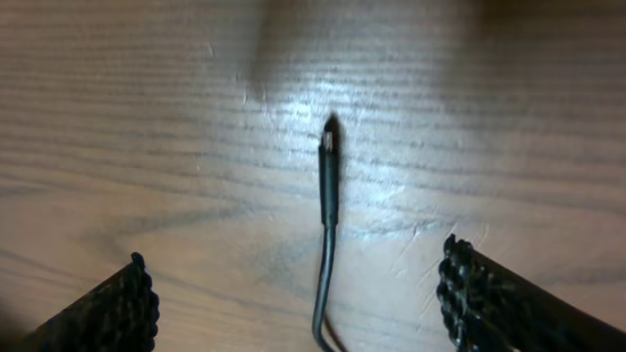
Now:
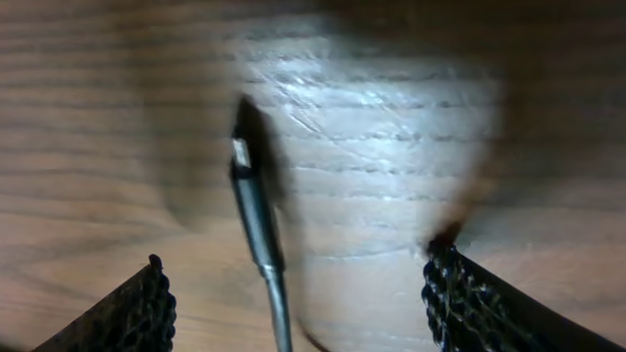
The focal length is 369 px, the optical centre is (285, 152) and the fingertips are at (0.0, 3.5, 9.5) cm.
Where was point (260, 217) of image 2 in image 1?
[332, 180]
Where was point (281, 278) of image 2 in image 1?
[334, 232]
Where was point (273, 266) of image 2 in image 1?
[332, 219]
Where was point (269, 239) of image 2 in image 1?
[334, 197]
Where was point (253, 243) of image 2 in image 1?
[324, 199]
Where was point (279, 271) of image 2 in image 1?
[334, 225]
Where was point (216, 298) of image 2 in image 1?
[264, 276]
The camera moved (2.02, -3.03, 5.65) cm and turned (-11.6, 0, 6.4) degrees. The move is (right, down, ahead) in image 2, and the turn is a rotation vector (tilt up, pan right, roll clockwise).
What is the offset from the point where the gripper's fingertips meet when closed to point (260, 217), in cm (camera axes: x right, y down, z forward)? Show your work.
In image 1: (332, 180)
Lens distortion: small
Without the rotation = (332, 180) rotated by (11.6, 0, -6.4) degrees = (331, 100)
Parallax in y = 100 - 217 = -117 px
Pixels from centre = 100 - 152 = -52 px
Depth = (focal length * move down - pixels from centre * move ahead) / parallax = (369 * (-3.03) - (-52) * 5.65) / (-117) = (-1118.07 - (-293.8)) / (-117) = -824.27 / (-117) = 7.0 cm
Right of the camera = (x - centre x) * depth / focal length = (260 - 285) * 7.0 / 369 = -0.5 cm
Down from the camera = (y - centre y) * depth / focal length = (217 - 152) * 7.0 / 369 = 1.2 cm
Offset = (right, down, depth) - fingertips = (-0.5, 1.2, 7.0) - (0.0, 3.5, 9.5) = (-0.5, -2.3, -2.5) cm
If I closed now, would that point be between the fingertips? no
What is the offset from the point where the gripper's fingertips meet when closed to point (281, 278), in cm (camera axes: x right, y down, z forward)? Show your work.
In image 1: (334, 232)
Lens distortion: small
Without the rotation = (334, 232) rotated by (11.6, 0, -6.4) degrees = (337, 150)
Parallax in y = 150 - 278 = -128 px
Pixels from centre = 150 - 152 = -2 px
Depth = (focal length * move down - pixels from centre * move ahead) / parallax = (369 * (-3.03) - (-2) * 5.65) / (-128) = (-1118.07 - (-11.3)) / (-128) = -1106.77 / (-128) = 8.6 cm
Right of the camera = (x - centre x) * depth / focal length = (281 - 285) * 8.6 / 369 = -0.1 cm
Down from the camera = (y - centre y) * depth / focal length = (278 - 152) * 8.6 / 369 = 2.9 cm
Offset = (right, down, depth) - fingertips = (-0.1, 2.9, 8.6) - (0.0, 3.5, 9.5) = (-0.1, -0.6, -0.9) cm
If I closed now, would that point be between the fingertips? yes
